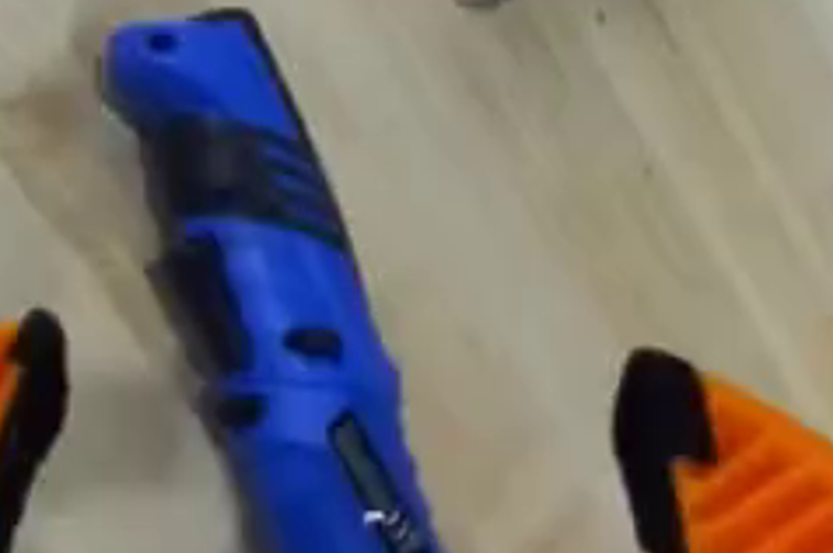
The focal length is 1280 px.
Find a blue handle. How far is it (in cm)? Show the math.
Position in the image: (264, 274)
Opposite edges: (215, 409), (384, 350)
Size in the image = √((384 - 215)² + (409 - 350)²) = 179 px
Physical size ≈ 4.7 cm
Distance from the camera = focal length × physical size / size in the image = 1280 × 4.7 / 179 = 33.6 cm
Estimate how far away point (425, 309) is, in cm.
38.7
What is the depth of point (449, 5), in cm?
39.3
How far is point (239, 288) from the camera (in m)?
0.32
